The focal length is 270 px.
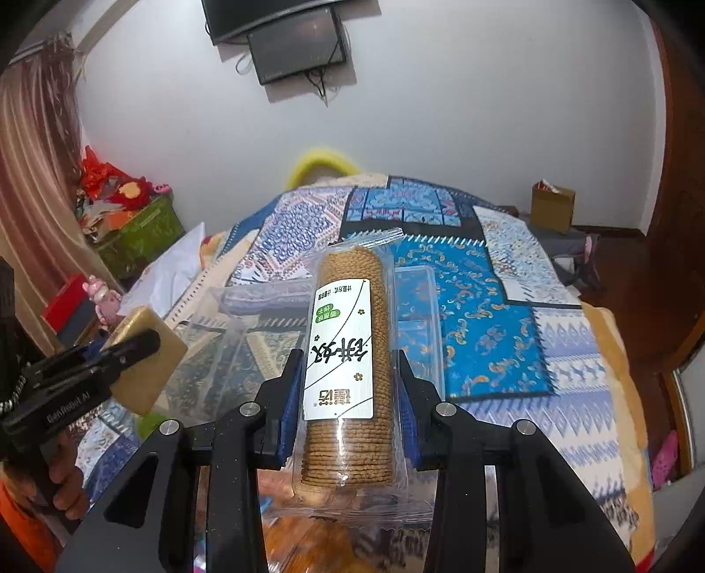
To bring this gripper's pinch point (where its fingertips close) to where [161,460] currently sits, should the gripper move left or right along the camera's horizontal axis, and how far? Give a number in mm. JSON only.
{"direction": "left", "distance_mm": 49}

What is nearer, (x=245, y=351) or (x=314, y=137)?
(x=245, y=351)

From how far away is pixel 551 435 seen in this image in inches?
6.08

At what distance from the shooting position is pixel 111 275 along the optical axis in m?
1.239

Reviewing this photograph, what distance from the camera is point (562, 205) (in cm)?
80.7

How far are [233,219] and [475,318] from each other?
1518 mm

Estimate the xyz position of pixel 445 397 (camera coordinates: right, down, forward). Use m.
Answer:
(0.090, 0.094, 0.220)

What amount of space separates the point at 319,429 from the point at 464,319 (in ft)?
0.750

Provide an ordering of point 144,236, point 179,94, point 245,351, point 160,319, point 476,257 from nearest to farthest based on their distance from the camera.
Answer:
point 160,319 → point 245,351 → point 476,257 → point 179,94 → point 144,236

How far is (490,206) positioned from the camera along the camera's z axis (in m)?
0.471

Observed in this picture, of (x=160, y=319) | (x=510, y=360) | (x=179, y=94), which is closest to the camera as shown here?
(x=160, y=319)

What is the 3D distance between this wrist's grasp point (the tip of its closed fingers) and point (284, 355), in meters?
0.184

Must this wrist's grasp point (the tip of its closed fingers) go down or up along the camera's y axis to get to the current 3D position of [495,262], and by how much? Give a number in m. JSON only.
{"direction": "up", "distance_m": 0.079}

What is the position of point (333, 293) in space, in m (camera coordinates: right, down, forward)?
(-0.005, 0.000, 0.114)

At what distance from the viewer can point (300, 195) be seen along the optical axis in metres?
0.524

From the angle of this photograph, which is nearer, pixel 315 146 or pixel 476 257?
pixel 476 257

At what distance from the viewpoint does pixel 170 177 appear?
1.303 meters

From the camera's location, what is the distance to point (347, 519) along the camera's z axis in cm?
14.4

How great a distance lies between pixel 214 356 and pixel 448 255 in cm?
35.3

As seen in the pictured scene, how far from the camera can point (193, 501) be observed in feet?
0.167

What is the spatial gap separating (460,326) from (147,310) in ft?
0.929

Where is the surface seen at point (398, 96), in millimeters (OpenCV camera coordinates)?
(228, -836, 931)

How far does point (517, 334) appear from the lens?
24.3 cm

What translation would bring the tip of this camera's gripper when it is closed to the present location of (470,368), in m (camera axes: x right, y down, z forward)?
(0.117, 0.035, 0.101)

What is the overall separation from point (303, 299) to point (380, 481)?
0.291 metres

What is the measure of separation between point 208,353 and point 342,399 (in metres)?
0.324
